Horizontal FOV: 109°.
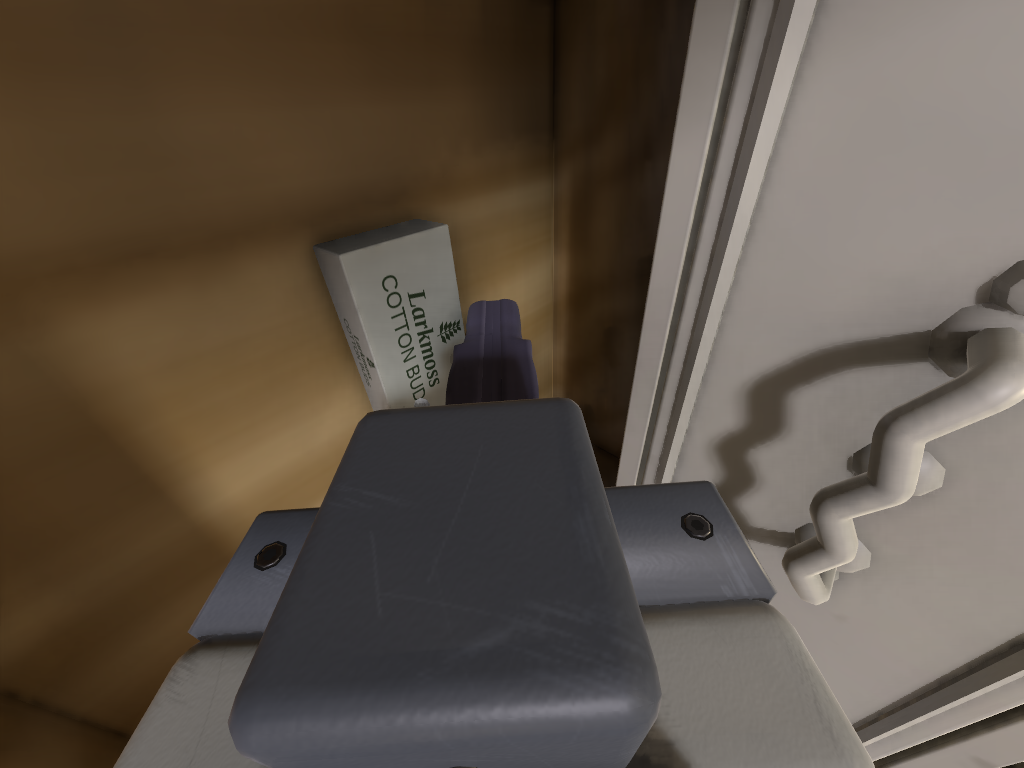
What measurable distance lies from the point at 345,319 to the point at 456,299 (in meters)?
0.04

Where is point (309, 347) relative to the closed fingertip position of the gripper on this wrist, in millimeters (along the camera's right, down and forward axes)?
(-70, 16, -25)

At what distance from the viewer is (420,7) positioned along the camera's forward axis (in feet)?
0.41

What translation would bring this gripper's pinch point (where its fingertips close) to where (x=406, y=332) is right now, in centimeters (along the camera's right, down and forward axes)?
(-3.4, 1.0, -2.0)

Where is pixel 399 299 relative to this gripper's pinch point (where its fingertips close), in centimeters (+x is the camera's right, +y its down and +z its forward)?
(-3.4, -0.2, -2.8)

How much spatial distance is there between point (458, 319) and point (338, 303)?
4.9 cm

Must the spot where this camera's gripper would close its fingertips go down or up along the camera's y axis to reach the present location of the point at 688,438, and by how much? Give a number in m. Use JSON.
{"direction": "down", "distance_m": 0.049}

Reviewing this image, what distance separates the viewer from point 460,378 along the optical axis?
4.41 inches

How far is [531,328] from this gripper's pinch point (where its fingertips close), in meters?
0.08

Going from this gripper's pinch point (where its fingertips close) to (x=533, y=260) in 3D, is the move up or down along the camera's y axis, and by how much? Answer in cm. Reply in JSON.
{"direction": "up", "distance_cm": 4.3}

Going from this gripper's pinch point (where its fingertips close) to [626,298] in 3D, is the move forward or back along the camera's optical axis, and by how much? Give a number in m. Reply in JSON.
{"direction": "forward", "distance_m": 0.044}

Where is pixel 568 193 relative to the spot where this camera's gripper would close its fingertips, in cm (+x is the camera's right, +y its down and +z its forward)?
(3.9, -7.5, 3.8)

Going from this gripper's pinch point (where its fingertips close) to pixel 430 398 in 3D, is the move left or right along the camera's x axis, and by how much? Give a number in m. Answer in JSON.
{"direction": "left", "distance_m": 0.030}

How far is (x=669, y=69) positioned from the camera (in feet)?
0.48

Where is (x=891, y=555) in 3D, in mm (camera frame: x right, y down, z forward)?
(102, 46, 99)

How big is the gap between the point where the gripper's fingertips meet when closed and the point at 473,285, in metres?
0.04

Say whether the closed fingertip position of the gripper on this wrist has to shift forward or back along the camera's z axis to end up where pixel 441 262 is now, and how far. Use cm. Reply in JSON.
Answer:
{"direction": "back", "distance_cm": 2.0}

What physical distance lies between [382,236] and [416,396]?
66 mm

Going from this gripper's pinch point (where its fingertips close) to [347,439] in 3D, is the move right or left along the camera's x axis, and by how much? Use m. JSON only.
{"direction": "left", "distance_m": 0.068}

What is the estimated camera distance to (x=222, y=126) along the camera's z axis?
0.333 ft
